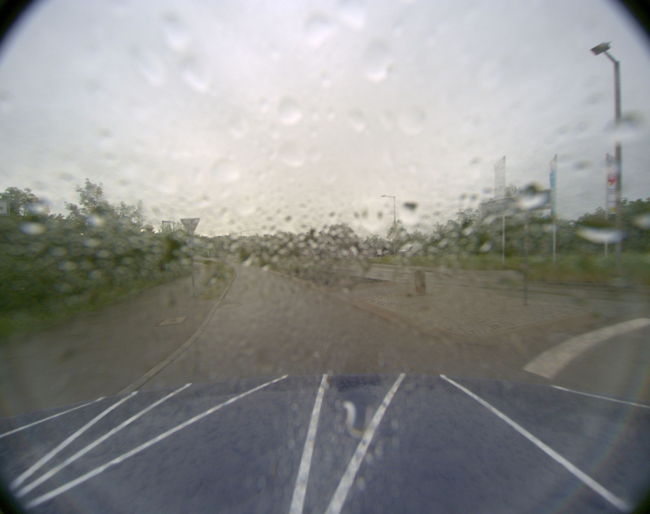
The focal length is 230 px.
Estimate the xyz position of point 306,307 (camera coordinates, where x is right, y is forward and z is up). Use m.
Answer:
(-0.68, 7.85, -1.63)

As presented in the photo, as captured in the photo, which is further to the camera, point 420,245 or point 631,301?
point 420,245

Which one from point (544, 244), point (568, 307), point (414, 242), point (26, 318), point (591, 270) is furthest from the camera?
point (414, 242)

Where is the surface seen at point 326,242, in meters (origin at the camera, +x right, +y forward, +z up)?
(0.05, 46.76, 3.43)

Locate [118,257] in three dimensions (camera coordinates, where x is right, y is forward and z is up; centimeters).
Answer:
(-1220, 1340, 10)

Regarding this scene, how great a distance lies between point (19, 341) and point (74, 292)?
381cm

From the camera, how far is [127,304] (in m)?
9.58

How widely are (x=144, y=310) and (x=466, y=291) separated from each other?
12.3 metres

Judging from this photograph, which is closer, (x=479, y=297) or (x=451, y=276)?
(x=479, y=297)

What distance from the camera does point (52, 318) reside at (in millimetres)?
7174

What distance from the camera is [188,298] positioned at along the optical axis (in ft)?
32.9

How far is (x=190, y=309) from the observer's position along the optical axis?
784 centimetres

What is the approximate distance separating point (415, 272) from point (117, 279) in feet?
64.5

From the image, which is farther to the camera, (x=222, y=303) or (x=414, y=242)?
(x=414, y=242)

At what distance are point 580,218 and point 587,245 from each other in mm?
10627

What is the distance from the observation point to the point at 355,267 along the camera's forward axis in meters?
28.3

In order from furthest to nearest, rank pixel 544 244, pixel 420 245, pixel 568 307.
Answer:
pixel 420 245
pixel 544 244
pixel 568 307

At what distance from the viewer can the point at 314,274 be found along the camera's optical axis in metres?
17.2

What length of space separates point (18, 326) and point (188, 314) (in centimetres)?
405

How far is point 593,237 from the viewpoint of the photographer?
32.1 m

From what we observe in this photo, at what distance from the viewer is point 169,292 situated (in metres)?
12.1

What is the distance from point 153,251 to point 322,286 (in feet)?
66.6

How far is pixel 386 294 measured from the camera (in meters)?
9.23
